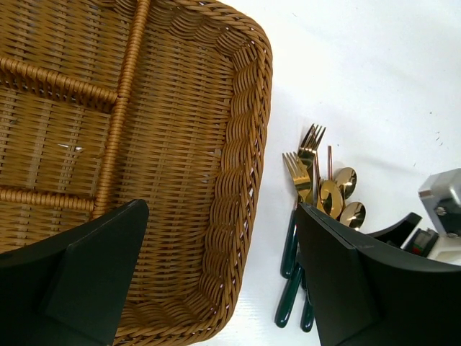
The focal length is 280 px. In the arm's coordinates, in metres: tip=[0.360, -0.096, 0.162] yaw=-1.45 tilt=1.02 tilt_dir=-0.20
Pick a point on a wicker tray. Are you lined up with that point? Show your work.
Wicker tray: pixel (157, 129)
Spot straight below the gripper: (158, 199)
Offset right in the image: about -0.003 m
Offset up in the image: about 0.069 m
Image right, in the arm's axes = (cos(yaw), sin(yaw)) = (cos(-1.45), sin(-1.45)) = (0.121, -0.993)
Image up, in the arm's axes = (-sin(yaw), cos(yaw)) = (0.993, 0.121)
Move = offset right * image right + offset up * image up = -0.003 * (0.121, -0.993) + 0.069 * (0.993, 0.121) = (0.068, 0.011) m
Goal = tip + move = (0.360, -0.096) + (0.068, 0.011) = (0.428, -0.085) m
Distance to move = sqrt(0.068^2 + 0.011^2) = 0.069 m
Lined up (within 0.02 m)? 0.069 >= 0.02, so no
